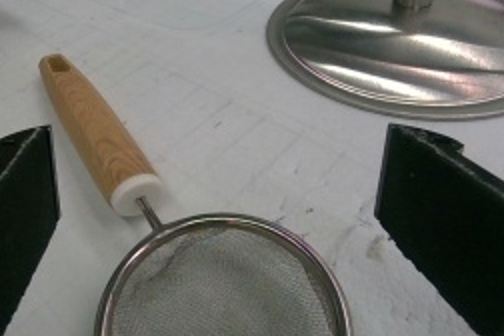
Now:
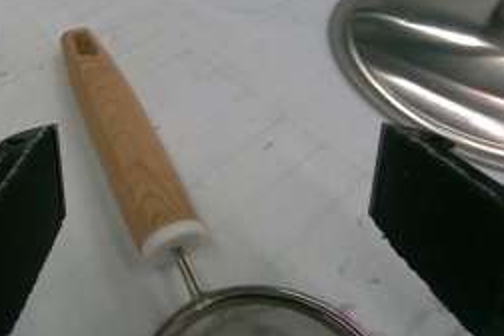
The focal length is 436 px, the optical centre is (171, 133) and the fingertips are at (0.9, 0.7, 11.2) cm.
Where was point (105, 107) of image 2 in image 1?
[76, 104]
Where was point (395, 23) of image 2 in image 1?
[317, 21]
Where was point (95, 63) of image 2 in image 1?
[67, 76]
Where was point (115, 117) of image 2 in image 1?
[84, 110]
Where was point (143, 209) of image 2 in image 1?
[109, 170]
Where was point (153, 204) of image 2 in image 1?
[117, 165]
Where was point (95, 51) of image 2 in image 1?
[67, 68]
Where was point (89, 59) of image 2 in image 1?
[62, 74]
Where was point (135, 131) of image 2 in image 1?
[101, 117]
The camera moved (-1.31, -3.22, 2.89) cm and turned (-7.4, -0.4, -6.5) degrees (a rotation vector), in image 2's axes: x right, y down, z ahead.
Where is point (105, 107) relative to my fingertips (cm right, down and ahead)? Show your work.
In image 1: (76, 104)
Lens distortion: small
With the camera's turn undone = (76, 104) rotated by (7.4, 0.4, 6.5) degrees = (85, 36)
Disparity in y = 36 − 107 = -71 px
Pixels from centre = 36 − 133 = -97 px
Depth = (focal length × move down − pixels from centre × move ahead) / disparity = (436 × (-3.22) − (-97) × 2.89) / (-71) = (-1403.92 − (-280.33)) / (-71) = -1123.59 / (-71) = 15.8 cm
Right of the camera = (x − centre x) × depth / focal length = (105 − 171) × 15.8 / 436 = -2.4 cm
Down from the camera = (y − centre y) × depth / focal length = (107 − 133) × 15.8 / 436 = -0.9 cm
From the fingertips = (right, down, depth) − fingertips = (-2.4, -0.9, 15.8) − (0.9, 0.7, 11.2) = (-3.3, -1.6, 4.6) cm
Between the fingers? no
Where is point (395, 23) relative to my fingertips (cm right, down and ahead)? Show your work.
In image 1: (317, 21)
Lens distortion: small
With the camera's turn undone = (317, 21) rotated by (7.4, 0.4, 6.5) degrees = (342, -23)
Disparity in x = 342 − 395 = -53 px
Pixels from centre = 342 − 171 = 171 px
Depth = (focal length × move right − pixels from centre × move ahead) / disparity = (436 × (-1.31) − 171 × 2.89) / (-53) = (-571.16 − 494.19) / (-53) = -1065.35 / (-53) = 20.1 cm
Right of the camera = (x − centre x) × depth / focal length = (395 − 171) × 20.1 / 436 = 10.3 cm
Down from the camera = (y − centre y) × depth / focal length = (23 − 133) × 20.1 / 436 = -5.1 cm
From the fingertips = (right, down, depth) − fingertips = (10.3, -5.1, 20.1) − (0.9, 0.7, 11.2) = (9.4, -5.8, 8.9) cm
Between the fingers? no
